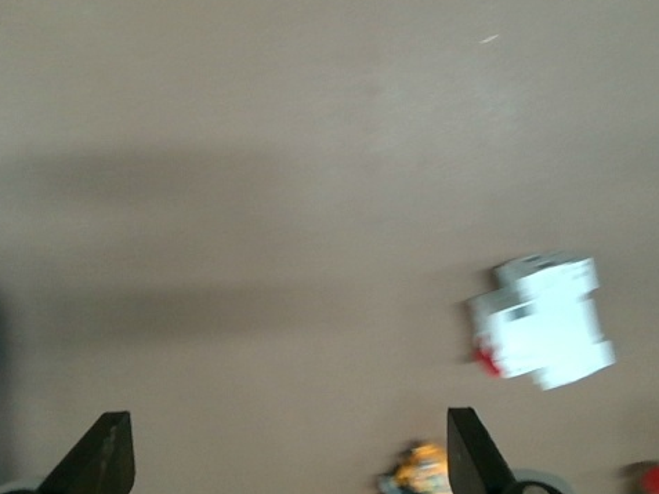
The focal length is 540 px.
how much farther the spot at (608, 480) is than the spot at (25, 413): 0.057m
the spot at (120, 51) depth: 0.308m
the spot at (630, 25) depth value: 0.337m
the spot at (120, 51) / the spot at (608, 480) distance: 0.445m
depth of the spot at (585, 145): 0.349m
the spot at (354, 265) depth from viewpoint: 0.347m
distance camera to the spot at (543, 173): 0.349m
